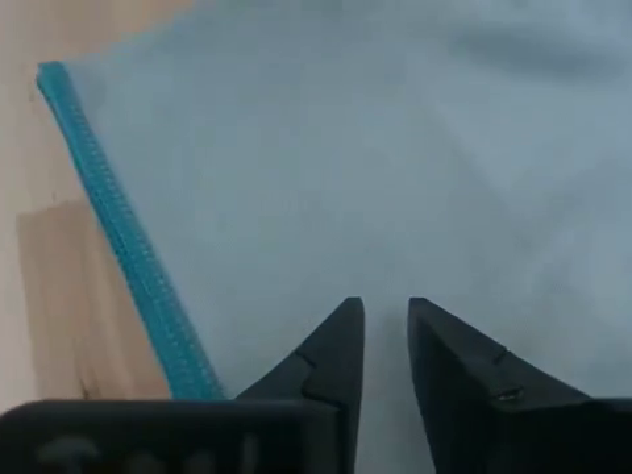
the stitched teal hem at (191,379) distance (gripper tips) = 0.06 m
axial distance tip to the light blue towel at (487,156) = 0.04 m
the light blue towel side relative to gripper (left/right) = Right
Up/down to aim the jaws at the light blue towel (camera frame) = Up
